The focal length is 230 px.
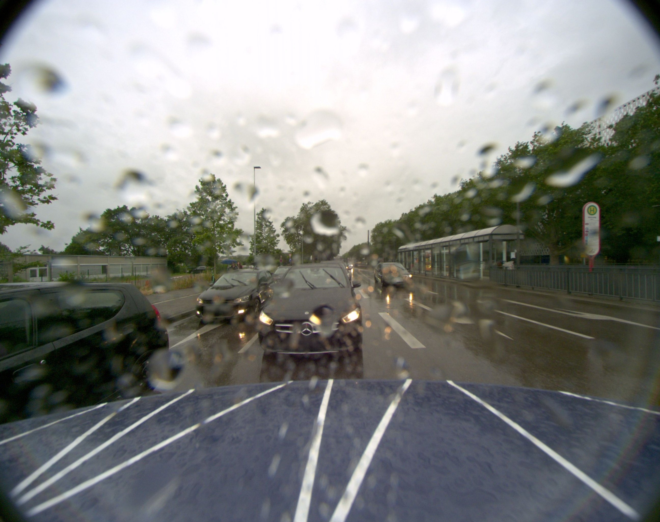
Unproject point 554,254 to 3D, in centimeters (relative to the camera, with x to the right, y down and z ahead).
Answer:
(3304, -129, 3430)

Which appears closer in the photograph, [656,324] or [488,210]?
[656,324]

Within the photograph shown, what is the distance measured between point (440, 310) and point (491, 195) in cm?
3474

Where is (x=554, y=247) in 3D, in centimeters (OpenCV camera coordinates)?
(3304, -232, 3428)

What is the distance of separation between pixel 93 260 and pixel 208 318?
1908 inches

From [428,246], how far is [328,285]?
16534 millimetres

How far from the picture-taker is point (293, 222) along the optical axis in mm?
60989

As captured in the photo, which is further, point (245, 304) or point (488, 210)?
point (488, 210)

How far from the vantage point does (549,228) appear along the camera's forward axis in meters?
35.0

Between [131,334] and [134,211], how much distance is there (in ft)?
237

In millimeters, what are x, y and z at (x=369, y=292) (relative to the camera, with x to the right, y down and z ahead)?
(2027, 1541, 12259)

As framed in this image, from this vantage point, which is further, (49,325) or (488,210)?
(488,210)

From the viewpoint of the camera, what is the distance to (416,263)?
22.5 m

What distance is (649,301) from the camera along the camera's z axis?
20.0ft

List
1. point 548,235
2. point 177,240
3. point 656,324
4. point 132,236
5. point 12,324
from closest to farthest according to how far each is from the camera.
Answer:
point 12,324, point 656,324, point 548,235, point 177,240, point 132,236

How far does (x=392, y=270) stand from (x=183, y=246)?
5379cm

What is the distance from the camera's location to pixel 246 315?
626 cm

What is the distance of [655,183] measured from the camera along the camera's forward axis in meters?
18.3

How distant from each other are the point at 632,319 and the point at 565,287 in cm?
252

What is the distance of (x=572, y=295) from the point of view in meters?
8.05

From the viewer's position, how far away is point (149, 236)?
2226 inches

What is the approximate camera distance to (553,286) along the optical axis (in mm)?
8649

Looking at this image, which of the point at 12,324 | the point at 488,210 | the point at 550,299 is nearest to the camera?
the point at 12,324
